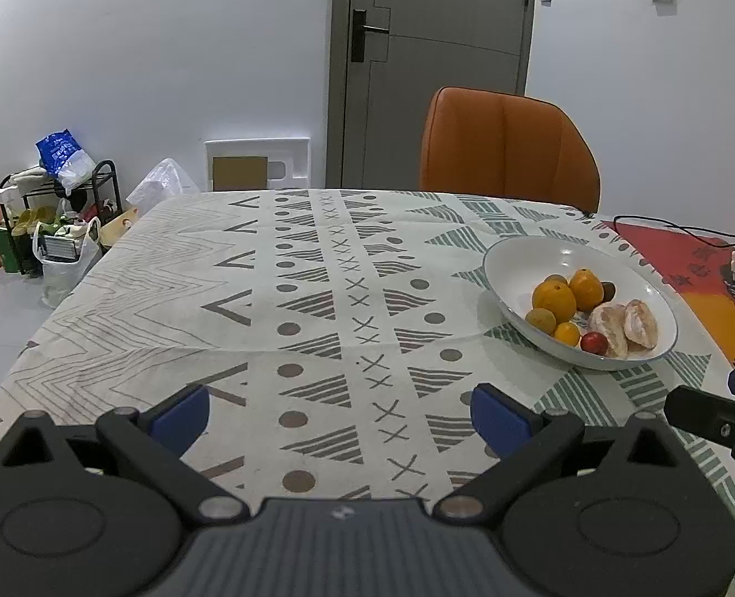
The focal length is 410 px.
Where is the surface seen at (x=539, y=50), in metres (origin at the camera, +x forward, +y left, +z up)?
(1.454, -0.775, 1.078)

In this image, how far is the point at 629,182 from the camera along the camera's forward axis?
42.79 inches

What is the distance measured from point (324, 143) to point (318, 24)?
21.14 inches

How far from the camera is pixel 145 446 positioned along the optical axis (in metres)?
0.073

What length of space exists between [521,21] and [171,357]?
1.942 m

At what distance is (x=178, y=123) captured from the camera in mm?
1547

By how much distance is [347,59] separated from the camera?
4.936ft

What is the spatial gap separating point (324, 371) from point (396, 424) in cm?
6.8

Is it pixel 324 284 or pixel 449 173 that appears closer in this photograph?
pixel 324 284

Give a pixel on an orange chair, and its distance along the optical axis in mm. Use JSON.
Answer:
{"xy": [509, 148], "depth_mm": 871}

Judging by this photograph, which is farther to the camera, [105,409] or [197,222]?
[197,222]

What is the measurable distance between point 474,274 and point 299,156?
145.6 cm

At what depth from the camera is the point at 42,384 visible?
237 millimetres

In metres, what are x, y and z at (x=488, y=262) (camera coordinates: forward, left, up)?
(0.374, -0.114, 0.033)

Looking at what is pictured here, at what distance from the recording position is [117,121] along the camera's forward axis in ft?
4.854

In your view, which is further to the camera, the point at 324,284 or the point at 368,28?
the point at 368,28

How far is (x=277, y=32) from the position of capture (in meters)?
1.402

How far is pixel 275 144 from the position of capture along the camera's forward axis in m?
1.646
